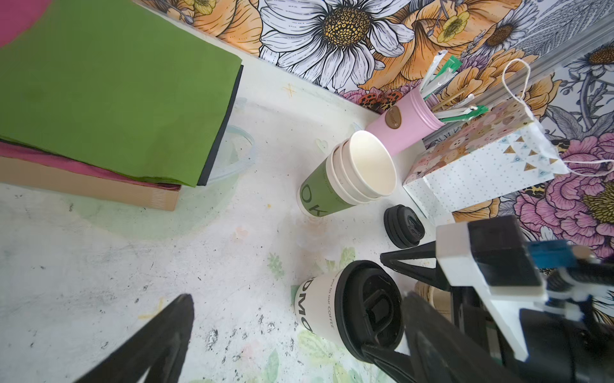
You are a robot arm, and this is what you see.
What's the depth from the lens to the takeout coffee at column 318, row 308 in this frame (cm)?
roughly 24.2 cm
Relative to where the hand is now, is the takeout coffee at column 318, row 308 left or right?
right
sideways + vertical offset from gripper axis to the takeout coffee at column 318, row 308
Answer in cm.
right by 2.4 cm, down by 13.8 cm
